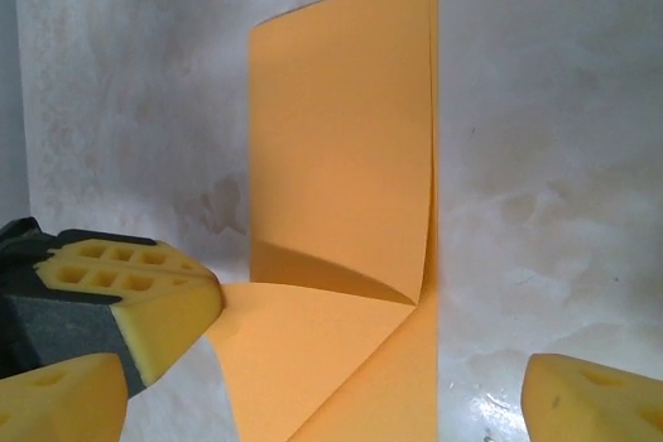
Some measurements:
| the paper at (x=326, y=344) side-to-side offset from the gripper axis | 1 millimeter to the right |
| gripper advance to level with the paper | 66 millimeters |
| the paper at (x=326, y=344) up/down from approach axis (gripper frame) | 52 millimeters down |
